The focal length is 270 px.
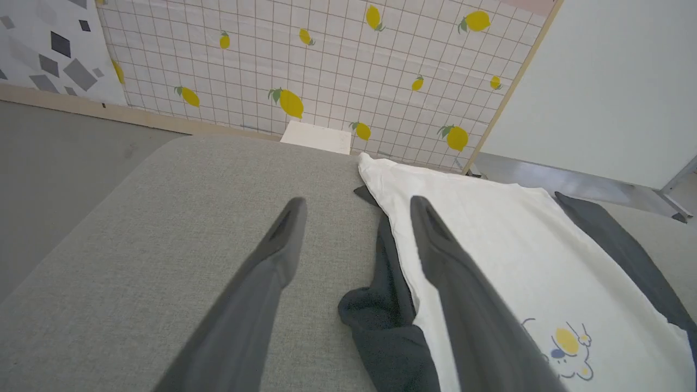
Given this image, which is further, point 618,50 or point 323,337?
point 618,50

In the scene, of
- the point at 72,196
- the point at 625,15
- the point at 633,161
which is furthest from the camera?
the point at 633,161

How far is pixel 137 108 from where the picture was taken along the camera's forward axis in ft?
3.145

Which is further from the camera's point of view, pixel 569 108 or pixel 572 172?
pixel 572 172

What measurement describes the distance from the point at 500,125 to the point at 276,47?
0.929 m

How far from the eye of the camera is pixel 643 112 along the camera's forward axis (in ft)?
3.436

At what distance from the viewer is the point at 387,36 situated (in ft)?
2.538

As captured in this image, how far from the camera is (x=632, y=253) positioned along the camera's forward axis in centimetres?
38.4

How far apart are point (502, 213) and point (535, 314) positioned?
0.541ft

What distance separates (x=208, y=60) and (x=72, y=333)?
85.4cm

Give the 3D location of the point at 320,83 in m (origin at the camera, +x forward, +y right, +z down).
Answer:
(0.869, -0.087, -0.334)

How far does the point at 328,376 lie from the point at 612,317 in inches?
12.75

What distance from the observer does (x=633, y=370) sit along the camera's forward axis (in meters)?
0.242

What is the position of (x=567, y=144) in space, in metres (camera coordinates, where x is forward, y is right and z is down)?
(1.161, 0.979, -0.183)

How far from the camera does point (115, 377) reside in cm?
18.0

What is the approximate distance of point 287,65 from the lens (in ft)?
2.755

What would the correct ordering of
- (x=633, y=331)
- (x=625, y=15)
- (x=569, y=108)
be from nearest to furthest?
(x=633, y=331)
(x=625, y=15)
(x=569, y=108)

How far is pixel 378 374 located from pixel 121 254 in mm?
262

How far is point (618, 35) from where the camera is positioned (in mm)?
872

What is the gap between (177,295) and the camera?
0.231 metres

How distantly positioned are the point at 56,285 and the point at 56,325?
0.042 metres

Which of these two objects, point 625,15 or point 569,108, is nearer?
point 625,15

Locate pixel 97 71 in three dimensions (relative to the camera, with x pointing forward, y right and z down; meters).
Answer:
(0.870, -0.849, -0.388)
